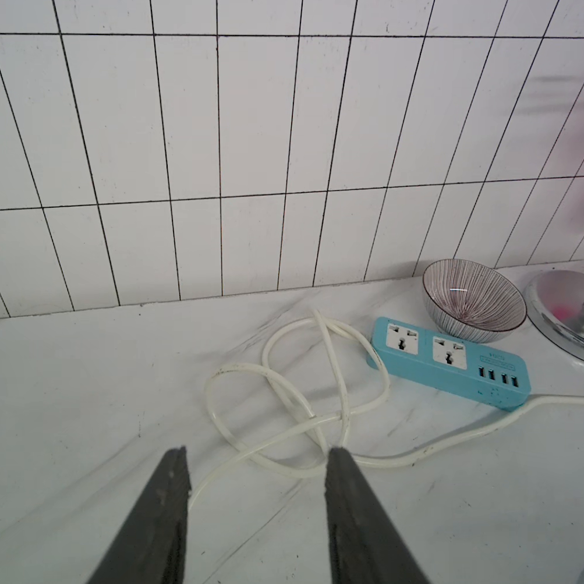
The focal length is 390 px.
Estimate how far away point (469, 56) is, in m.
0.400
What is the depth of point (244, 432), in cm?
37.5
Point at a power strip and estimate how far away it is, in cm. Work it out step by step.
Pixel: (429, 357)
Edges: (443, 390), (458, 339)
Size in the image = sqrt((458 - 443)^2 + (390 - 339)^2) = 53 px
Physical size: about 5.5 cm
Depth = focal length * physical size / size in the image = 390 * 5.5 / 53 = 40.5 cm
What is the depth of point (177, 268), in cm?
48.4
